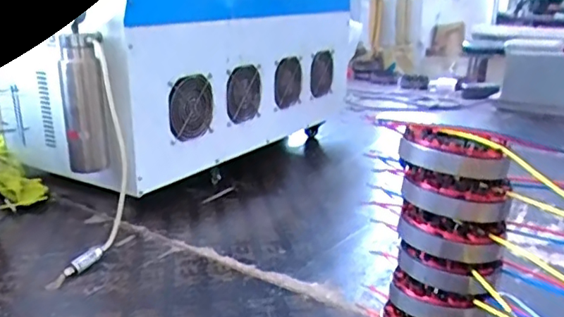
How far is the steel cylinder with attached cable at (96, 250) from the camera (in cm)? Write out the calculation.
Edges: (99, 40), (57, 289)
True size ≈ 38.2 cm
Apparent size = √((99 - 57)² + (289 - 40)²) = 253 px
Focal length ≈ 560 px
Depth = focal length × true size / apparent size = 560 × 38.2 / 253 = 84.6 cm
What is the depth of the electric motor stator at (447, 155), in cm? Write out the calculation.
Edges: (400, 139), (508, 169)
True size ≈ 9.2 cm
Apparent size = √((508 - 400)² + (169 - 139)²) = 112 px
Depth = focal length × true size / apparent size = 560 × 9.2 / 112 = 46.0 cm
